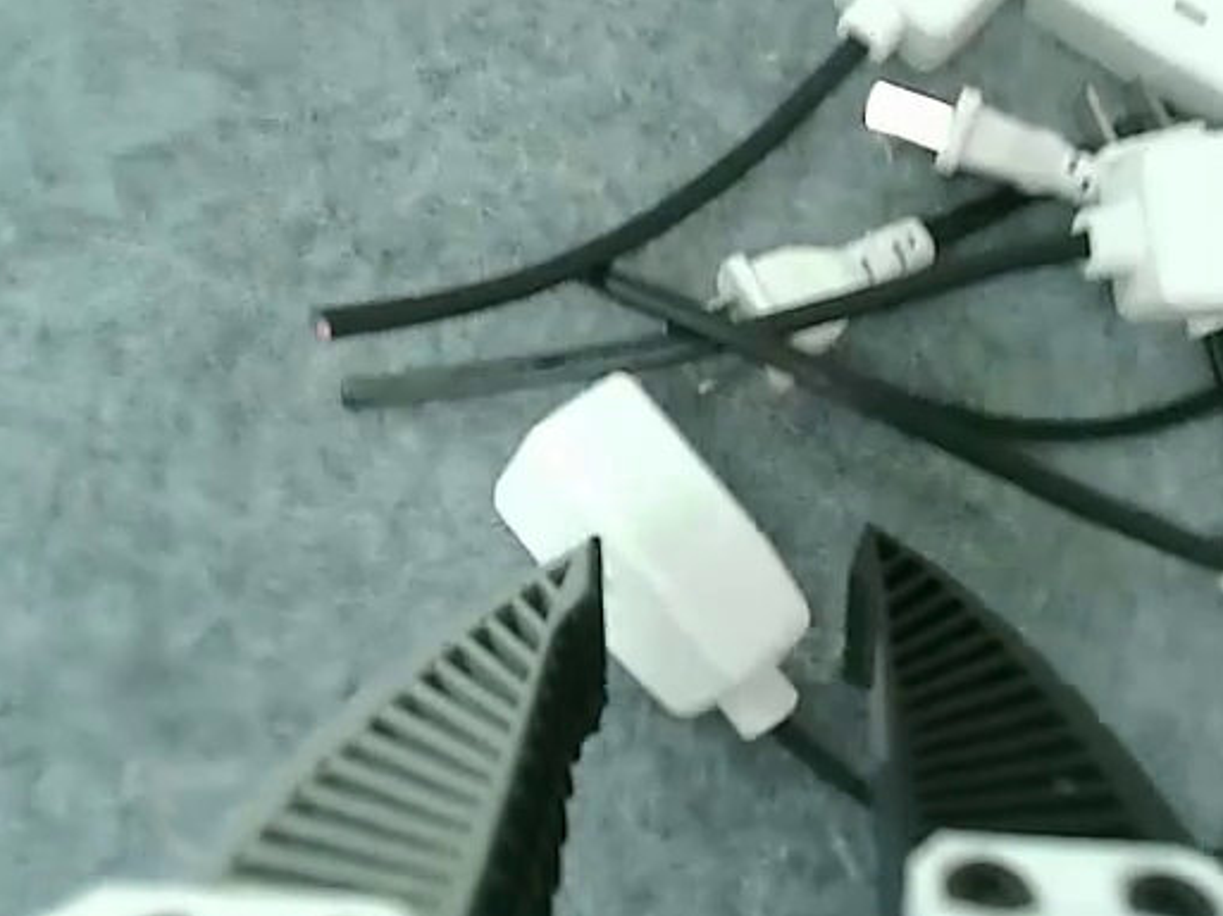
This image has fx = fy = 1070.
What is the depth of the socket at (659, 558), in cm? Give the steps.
Actual size ≈ 5.9 cm
Edge pixels: (546, 419), (788, 716)
Size in the image = √((788 − 546)² + (716 − 419)²) = 383 px
Distance = focal length × actual size ÷ size in the image = 1070 × 5.9 ÷ 383 = 16.5 cm
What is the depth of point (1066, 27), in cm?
22.2
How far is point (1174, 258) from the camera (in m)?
0.180
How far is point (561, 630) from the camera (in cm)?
10.8
